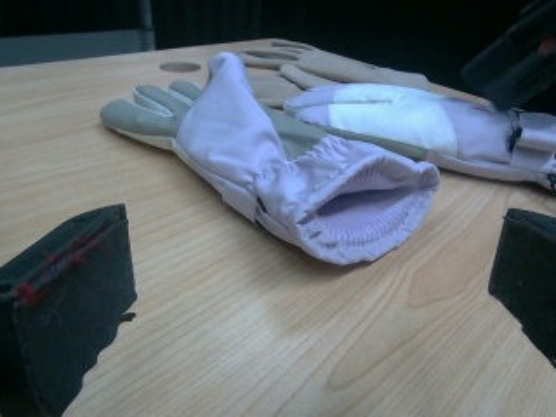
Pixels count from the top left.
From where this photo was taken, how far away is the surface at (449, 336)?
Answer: 6.3 inches
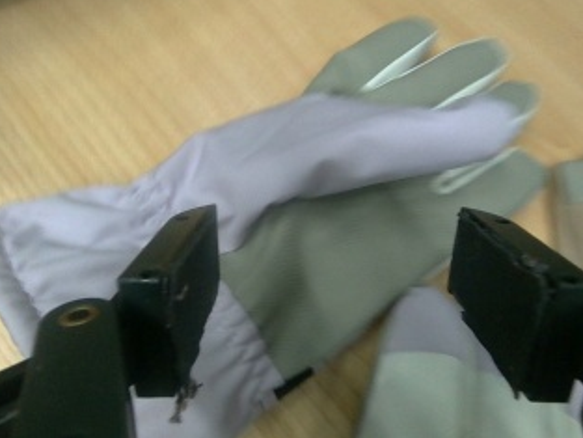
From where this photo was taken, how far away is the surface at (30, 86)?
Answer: 7.6 inches
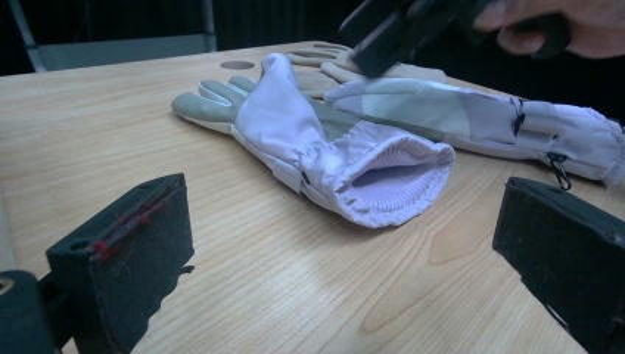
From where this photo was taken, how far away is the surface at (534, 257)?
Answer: 3.1 inches
